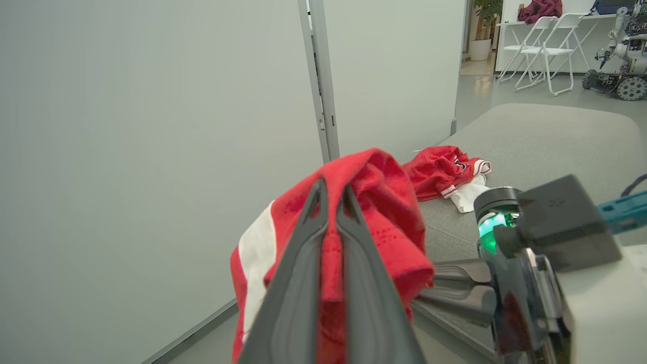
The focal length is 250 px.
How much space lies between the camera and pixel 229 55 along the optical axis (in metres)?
0.554

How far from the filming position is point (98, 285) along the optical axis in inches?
19.34

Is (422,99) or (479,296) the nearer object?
(479,296)

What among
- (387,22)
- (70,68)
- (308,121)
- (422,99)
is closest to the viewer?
(70,68)

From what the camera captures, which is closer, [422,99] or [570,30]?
[422,99]

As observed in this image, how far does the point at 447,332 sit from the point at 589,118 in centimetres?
94.2

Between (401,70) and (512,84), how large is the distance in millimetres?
3193

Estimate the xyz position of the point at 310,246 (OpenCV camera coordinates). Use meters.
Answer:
(-0.004, 0.024, 0.080)

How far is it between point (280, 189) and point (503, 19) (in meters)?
4.091

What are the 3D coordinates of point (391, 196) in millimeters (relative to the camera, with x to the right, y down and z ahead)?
(34, 12, 124)

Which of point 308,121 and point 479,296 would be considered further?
point 308,121

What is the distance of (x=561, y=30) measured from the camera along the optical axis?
8.656 feet

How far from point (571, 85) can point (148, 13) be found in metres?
4.144

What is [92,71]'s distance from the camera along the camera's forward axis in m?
0.401

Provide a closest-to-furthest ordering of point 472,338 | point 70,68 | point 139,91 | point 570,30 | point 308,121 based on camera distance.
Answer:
point 70,68 < point 139,91 < point 472,338 < point 308,121 < point 570,30

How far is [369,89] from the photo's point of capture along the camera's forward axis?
906 millimetres

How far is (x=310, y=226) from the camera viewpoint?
0.088 meters

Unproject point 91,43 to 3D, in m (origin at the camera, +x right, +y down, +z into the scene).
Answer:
(-0.388, -0.216, 0.387)

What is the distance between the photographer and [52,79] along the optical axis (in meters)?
0.368

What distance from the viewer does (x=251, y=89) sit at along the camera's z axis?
0.615m

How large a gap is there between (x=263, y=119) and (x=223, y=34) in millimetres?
210

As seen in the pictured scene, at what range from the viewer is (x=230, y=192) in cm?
64.4

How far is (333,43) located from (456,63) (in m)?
0.910
